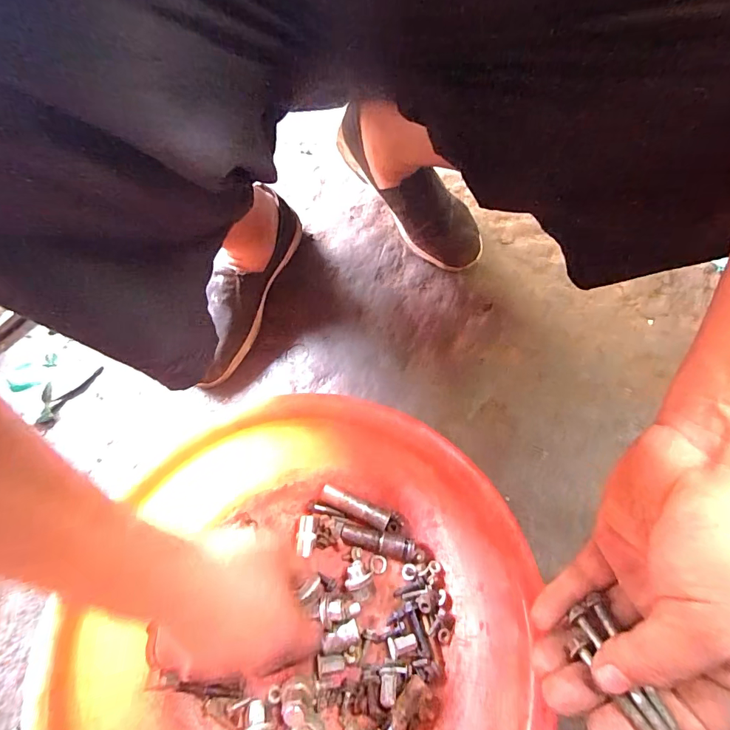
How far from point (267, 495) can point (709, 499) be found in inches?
15.41

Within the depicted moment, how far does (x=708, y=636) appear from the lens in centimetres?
16.4

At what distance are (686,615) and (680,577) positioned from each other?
0.046 ft

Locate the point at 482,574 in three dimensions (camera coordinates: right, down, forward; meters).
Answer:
(0.107, 0.189, 0.383)

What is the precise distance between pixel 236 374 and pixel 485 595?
37.9 cm

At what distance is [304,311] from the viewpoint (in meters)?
0.593

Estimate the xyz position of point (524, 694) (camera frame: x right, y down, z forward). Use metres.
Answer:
(0.116, 0.238, 0.307)

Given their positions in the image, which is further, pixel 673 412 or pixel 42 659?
pixel 42 659

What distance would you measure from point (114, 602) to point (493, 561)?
28.5cm

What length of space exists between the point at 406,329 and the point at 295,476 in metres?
0.242

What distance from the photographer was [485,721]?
13.02 inches

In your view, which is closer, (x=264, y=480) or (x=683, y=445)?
(x=683, y=445)

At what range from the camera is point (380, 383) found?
536 millimetres

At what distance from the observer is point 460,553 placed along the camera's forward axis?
0.409 metres

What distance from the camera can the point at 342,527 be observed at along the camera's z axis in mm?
439

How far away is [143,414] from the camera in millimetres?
531

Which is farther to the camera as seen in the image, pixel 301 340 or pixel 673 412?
pixel 301 340

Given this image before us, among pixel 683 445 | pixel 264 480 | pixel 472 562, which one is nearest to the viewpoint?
pixel 683 445

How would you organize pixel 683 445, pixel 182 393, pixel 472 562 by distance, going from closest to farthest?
pixel 683 445, pixel 472 562, pixel 182 393

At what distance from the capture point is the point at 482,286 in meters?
0.599

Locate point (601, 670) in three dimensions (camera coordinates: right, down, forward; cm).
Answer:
(11.2, 14.5, 20.1)

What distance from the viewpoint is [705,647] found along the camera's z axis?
16.5 centimetres

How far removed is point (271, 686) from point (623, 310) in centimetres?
60.2
